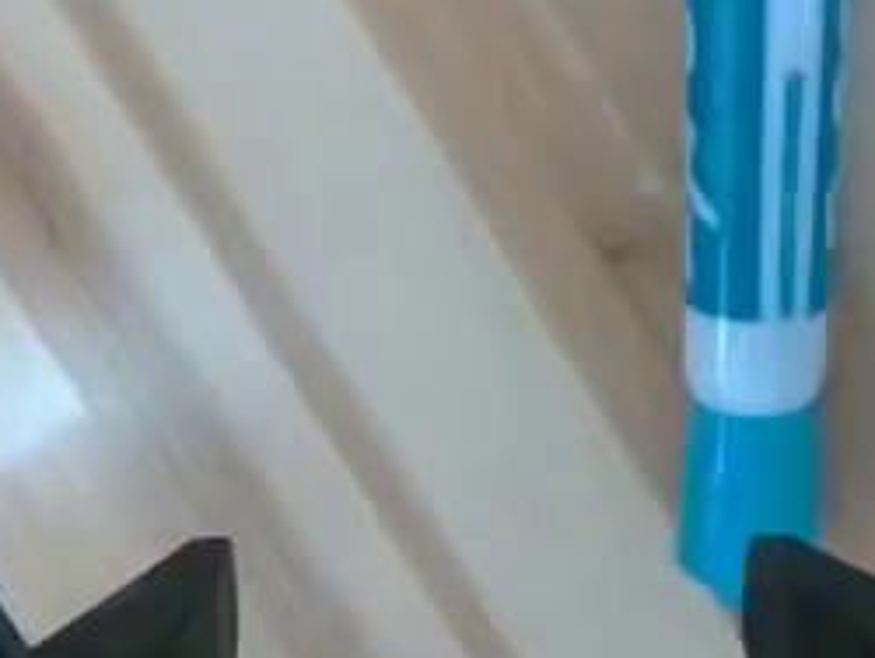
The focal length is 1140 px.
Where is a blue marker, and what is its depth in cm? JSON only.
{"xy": [747, 250], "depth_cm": 12.9}
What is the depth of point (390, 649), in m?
0.197
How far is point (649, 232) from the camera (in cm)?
15.1
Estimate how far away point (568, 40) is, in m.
0.147
